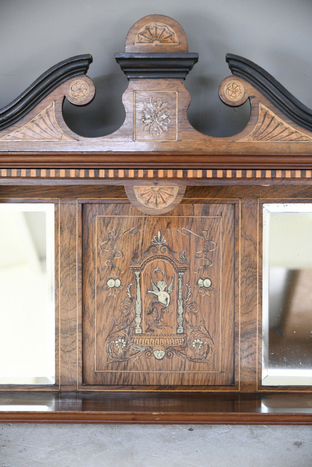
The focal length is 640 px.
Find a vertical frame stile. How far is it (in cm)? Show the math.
Position in the image: (249, 298)
Endpoints: (248, 391), (249, 203)
Size in the image = √((249 - 248)² + (391 - 203)²) = 188 px
Real size ≈ 32.7 cm
Depth = focal length × real size / size in the image = 640 × 32.7 / 188 = 111.3 cm
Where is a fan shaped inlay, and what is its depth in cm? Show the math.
Position in the image: (156, 34)
Endpoints: (136, 34), (176, 34)
Size in the image = 176 - 136 = 40 px
Real size ≈ 6.1 cm
Depth = focal length × real size / size in the image = 640 × 6.1 / 40 = 97.6 cm
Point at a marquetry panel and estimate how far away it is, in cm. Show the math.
Position in the image: (158, 296)
Endpoints: (157, 384), (158, 216)
Size in the image = √((158 - 157)² + (384 - 216)²) = 168 px
Real size ≈ 29.2 cm
Depth = focal length × real size / size in the image = 640 × 29.2 / 168 = 111.2 cm
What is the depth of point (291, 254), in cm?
110.6
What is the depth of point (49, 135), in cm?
98.5
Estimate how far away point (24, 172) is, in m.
0.99
